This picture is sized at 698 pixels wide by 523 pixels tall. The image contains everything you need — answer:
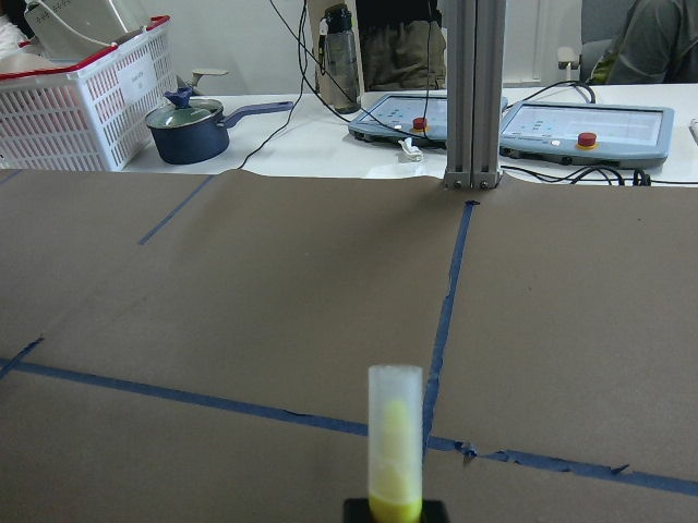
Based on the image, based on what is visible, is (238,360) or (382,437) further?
(238,360)

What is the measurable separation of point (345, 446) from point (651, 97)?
3.593 ft

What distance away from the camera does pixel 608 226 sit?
0.56m

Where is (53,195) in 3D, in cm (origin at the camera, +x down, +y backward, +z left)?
(-10.3, -80.3, 47.2)

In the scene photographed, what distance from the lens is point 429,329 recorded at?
1.510ft

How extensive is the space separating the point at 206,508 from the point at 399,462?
26.4cm

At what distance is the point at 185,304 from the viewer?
1.750ft

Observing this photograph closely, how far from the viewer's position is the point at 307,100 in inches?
53.20

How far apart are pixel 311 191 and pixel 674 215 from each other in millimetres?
442

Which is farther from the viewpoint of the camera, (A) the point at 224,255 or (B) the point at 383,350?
(A) the point at 224,255

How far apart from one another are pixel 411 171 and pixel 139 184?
18.54 inches

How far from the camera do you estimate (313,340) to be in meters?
0.47

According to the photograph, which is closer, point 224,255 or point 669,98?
point 224,255

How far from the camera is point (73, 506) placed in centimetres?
35.8

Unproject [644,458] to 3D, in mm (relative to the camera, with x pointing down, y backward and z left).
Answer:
(133, -337, -197)

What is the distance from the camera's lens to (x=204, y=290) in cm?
54.9

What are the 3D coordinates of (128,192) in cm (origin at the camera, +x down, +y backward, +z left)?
(-10.4, -77.7, 34.2)

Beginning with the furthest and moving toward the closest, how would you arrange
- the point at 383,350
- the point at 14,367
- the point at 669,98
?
the point at 669,98
the point at 14,367
the point at 383,350

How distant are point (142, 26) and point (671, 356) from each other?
4.165 ft

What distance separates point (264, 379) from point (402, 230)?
25.4 centimetres

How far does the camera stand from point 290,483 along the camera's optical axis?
35.3 centimetres

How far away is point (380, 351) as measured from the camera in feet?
1.46

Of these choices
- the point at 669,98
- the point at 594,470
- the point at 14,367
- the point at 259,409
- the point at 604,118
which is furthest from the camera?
the point at 669,98
